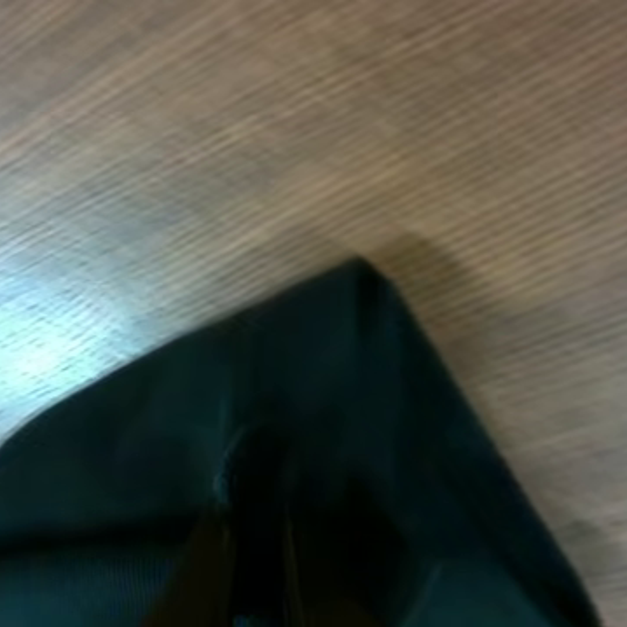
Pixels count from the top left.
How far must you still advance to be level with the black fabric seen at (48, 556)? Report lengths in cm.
4.8
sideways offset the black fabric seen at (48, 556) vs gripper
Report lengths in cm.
6.5 left
